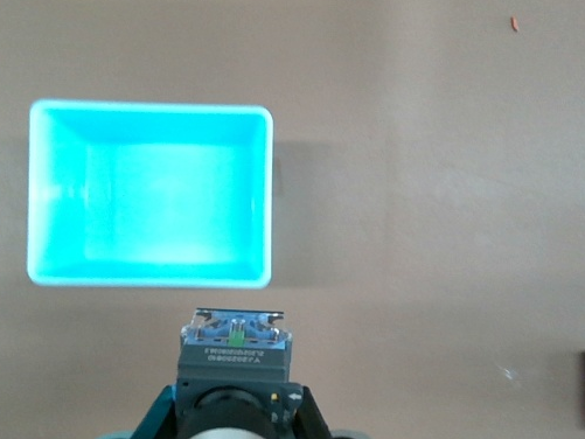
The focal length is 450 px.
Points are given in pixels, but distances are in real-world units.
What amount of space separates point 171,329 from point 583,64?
384 millimetres

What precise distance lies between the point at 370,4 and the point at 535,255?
235mm

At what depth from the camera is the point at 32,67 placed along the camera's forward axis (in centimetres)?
32.9

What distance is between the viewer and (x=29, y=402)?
0.318 m

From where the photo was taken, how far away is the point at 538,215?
0.368 meters

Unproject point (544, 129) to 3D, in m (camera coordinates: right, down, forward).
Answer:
(0.199, -0.071, 0.371)

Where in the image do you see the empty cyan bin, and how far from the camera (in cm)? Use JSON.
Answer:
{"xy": [147, 195], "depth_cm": 33.5}

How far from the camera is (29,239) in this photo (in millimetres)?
256

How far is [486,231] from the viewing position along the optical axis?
0.363m

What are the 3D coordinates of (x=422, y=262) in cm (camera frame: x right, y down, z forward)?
(10.0, 3.3, 35.6)

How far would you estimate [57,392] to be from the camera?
12.64 inches

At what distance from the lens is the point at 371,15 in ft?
1.177

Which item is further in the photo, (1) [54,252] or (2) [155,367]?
(2) [155,367]

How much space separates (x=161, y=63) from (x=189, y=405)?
27.7cm

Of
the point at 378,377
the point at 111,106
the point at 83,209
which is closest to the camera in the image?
the point at 111,106

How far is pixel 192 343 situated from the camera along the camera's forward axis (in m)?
0.147

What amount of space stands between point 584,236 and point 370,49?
226 mm

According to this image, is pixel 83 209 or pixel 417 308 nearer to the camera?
pixel 83 209
